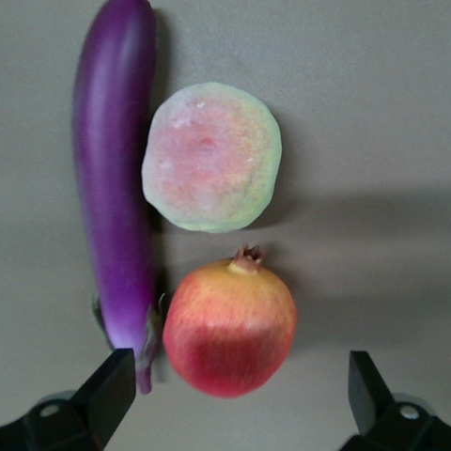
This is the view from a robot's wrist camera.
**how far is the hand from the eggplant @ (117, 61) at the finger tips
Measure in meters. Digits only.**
0.164

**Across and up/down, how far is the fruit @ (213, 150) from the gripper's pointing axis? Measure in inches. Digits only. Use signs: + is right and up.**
-0.6, 3.7

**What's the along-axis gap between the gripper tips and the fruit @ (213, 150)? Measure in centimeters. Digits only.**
1.7

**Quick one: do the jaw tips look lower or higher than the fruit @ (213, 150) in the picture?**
lower

